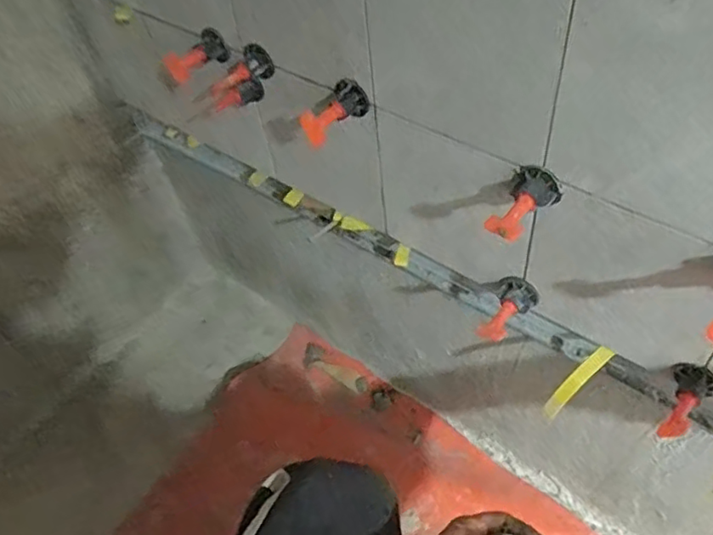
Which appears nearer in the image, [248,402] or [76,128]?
[76,128]

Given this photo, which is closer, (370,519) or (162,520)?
(370,519)

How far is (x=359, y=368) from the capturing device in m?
0.95

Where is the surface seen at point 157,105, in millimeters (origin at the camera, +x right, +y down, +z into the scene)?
(-245, -200, 767)

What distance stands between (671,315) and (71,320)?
0.83m

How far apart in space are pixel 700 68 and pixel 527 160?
13.0cm

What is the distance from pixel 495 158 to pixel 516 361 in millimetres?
283

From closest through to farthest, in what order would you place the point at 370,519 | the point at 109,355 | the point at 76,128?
the point at 370,519, the point at 76,128, the point at 109,355

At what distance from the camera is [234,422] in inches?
35.54

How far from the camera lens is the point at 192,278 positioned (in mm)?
1021

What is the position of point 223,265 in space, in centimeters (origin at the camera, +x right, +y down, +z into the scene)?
(-22.0, -0.3, 102.5)

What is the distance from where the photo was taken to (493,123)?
16.55 inches

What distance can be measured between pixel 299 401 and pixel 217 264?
0.27 m

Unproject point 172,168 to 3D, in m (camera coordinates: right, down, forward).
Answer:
(-0.267, -0.143, 0.898)

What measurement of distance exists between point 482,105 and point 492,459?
1.851 ft

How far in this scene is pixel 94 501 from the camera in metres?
0.87

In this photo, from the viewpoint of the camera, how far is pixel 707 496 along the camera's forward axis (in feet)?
1.90

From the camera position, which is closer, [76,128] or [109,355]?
[76,128]

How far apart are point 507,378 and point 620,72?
41.8 cm

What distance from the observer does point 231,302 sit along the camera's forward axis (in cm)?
104.2

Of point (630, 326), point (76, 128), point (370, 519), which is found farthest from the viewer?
point (76, 128)

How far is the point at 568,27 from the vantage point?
1.121ft

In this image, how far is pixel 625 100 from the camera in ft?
1.12
